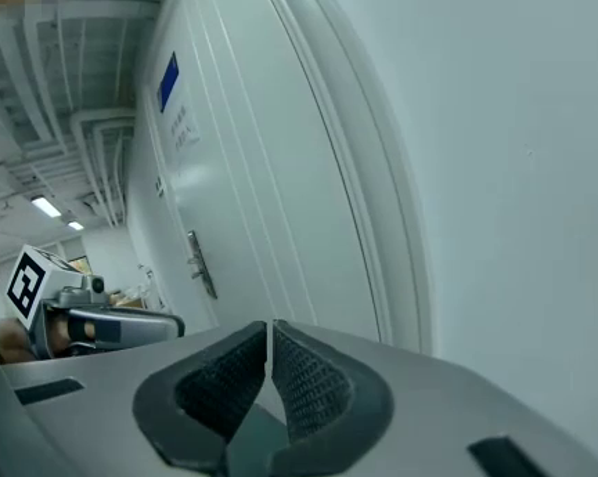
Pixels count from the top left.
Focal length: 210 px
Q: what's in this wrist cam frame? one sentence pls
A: A gripper with dark textured fingers is in front of a pale closed door with a lever handle, with another handheld device carrying a black-and-white marker cube at the left and exposed ceiling pipes behind.
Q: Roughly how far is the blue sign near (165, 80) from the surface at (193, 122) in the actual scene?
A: around 39.8 centimetres
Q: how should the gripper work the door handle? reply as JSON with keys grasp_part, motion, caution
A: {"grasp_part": "the lever", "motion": "grip or hook the lever, turn it down, then gently push or pull", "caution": "opening direction isn't certain and it may be locked, so don't force it"}
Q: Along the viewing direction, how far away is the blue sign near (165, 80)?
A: around 69.0 centimetres
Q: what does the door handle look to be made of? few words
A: Shiny metal, probably steel
